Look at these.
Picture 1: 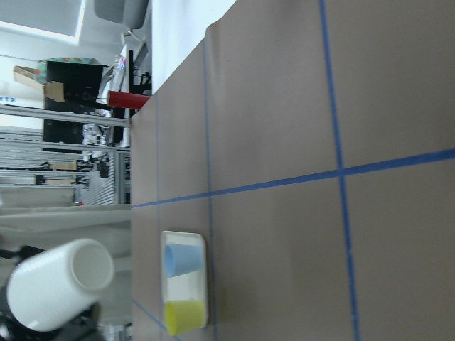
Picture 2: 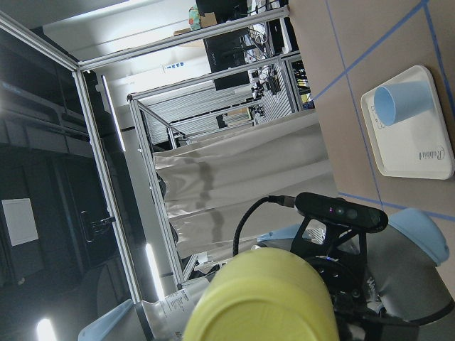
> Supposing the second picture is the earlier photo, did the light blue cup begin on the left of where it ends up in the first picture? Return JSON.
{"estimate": "no"}
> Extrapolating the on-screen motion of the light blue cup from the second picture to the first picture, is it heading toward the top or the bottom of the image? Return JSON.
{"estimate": "the bottom"}
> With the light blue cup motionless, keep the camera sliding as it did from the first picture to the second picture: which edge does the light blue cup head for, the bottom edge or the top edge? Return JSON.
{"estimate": "the top edge"}
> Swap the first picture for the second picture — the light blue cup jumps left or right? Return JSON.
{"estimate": "right"}
